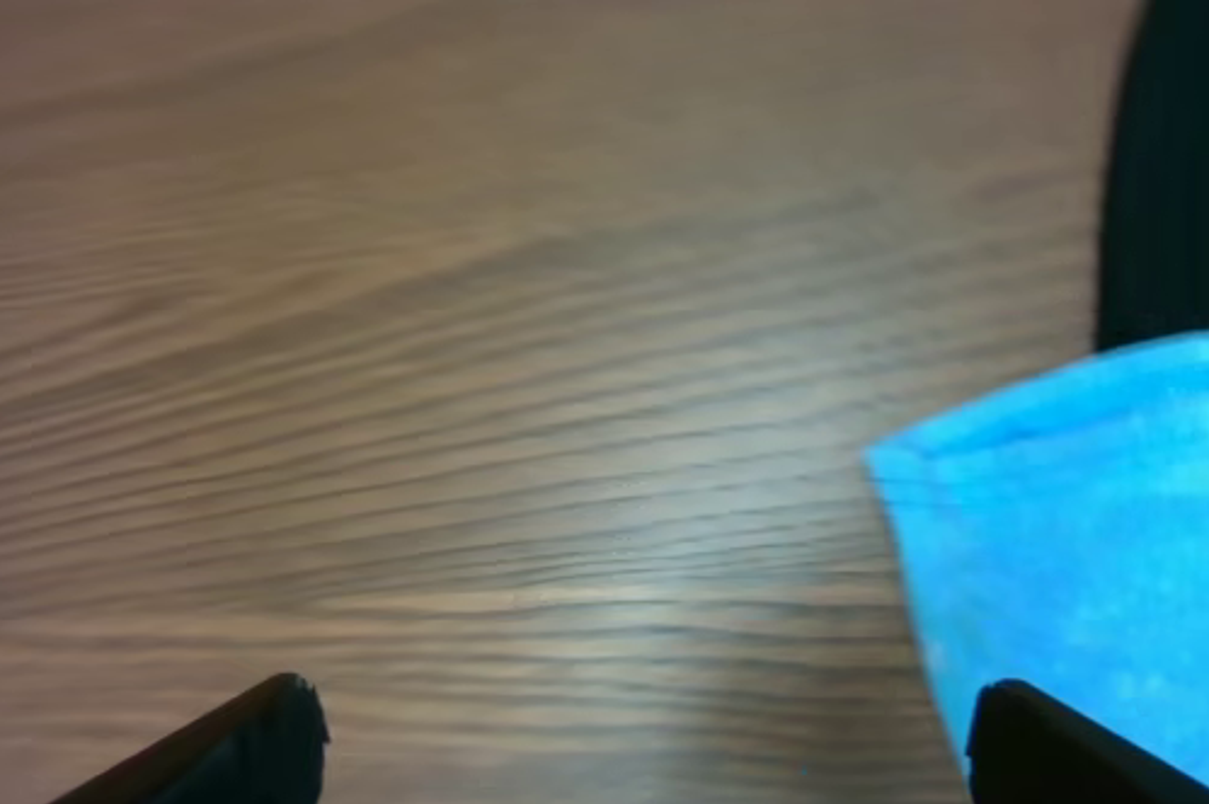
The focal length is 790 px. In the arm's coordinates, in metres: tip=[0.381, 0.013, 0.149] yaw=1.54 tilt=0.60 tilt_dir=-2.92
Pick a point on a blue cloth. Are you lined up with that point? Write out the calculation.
Blue cloth: pixel (1161, 509)
Spot straight below the gripper: (727, 617)
Gap right in the image ≈ 0.123 m
Gap up in the image ≈ 0.033 m
Image right, in the arm's axes = (cos(yaw), sin(yaw)) = (cos(1.54), sin(1.54)) = (0.031, 1.000)
Image up, in the arm's axes = (-sin(yaw), cos(yaw)) = (-1.000, 0.031)
Move = gap right × image right + gap up × image up = 0.123 × (0.031, 1.000) + 0.033 × (-1.000, 0.031) = (-0.029, 0.124) m
Goal = tip + move = (0.381, 0.013) + (-0.029, 0.124) = (0.352, 0.137) m
Distance to move = √((-0.029)² + 0.124²) = 0.127 m
Lined up (within 0.02 m)? 0.127 ≥ 0.02, so no
